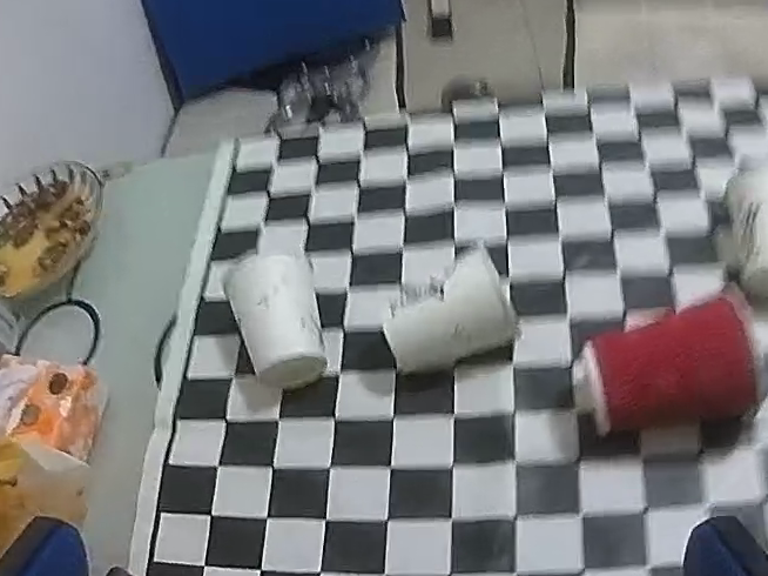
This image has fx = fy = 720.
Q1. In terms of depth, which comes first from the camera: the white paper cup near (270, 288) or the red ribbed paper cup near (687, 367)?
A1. the red ribbed paper cup

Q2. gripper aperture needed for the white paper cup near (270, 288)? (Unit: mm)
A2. 63 millimetres

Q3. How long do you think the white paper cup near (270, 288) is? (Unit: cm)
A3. 10.7 centimetres

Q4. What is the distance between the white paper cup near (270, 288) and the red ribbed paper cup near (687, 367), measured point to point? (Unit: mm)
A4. 311 millimetres

